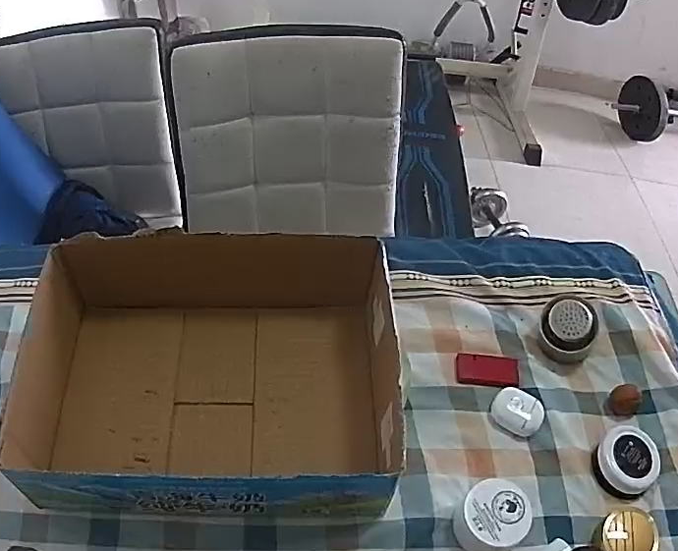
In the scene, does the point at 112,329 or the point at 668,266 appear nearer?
the point at 112,329

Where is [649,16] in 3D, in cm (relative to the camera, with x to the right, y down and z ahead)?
(131.5, -115.5, 217.4)

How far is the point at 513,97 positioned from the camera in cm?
224.9

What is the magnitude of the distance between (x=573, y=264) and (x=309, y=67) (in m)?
0.52

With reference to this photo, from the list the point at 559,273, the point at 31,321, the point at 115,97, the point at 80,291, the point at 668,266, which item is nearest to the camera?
the point at 31,321

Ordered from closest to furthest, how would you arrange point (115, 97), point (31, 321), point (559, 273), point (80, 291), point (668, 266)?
point (31, 321) → point (80, 291) → point (559, 273) → point (115, 97) → point (668, 266)

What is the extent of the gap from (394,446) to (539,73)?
2.35 meters

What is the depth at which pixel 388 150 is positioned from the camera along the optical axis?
1.04 meters

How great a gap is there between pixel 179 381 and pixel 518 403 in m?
0.34

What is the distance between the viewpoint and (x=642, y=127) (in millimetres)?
2230

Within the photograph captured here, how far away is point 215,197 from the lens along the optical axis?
107.5 centimetres

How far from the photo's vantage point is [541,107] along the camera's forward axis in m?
2.37

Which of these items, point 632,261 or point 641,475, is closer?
point 641,475

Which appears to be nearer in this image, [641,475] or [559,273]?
[641,475]

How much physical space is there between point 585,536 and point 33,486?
50.6cm

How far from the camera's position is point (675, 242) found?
1.91 m

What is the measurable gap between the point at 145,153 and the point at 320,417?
73.4cm

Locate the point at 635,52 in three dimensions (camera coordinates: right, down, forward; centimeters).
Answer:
(130.0, -102.8, 232.2)

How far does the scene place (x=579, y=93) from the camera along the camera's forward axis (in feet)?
8.18

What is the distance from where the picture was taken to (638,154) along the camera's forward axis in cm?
223.4

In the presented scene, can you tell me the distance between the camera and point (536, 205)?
193.4 centimetres

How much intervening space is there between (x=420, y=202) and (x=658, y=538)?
4.277 ft

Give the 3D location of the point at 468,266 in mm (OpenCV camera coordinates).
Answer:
(153, -13, 708)
